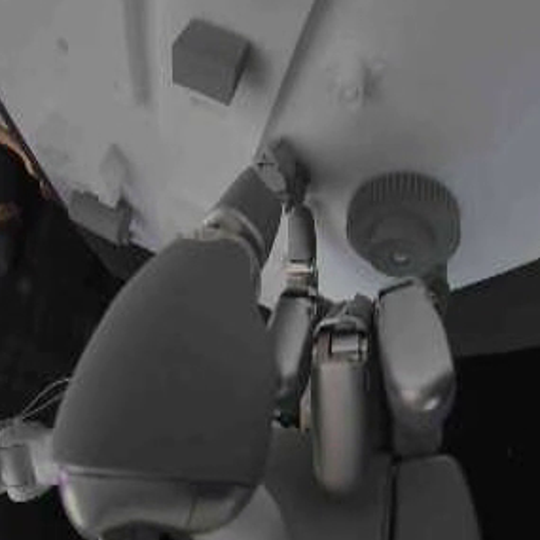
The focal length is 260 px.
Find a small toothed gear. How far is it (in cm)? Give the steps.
Position in the image: (402, 220)
Edge pixels: (396, 275), (410, 172)
Size in the image = √((410 - 396)² + (275 - 172)²) = 104 px
True size ≈ 4.6 cm
Depth = focal length × true size / size in the image = 260 × 4.6 / 104 = 11.5 cm
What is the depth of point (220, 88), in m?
0.073
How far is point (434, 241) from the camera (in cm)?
10.7
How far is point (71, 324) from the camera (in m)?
1.216
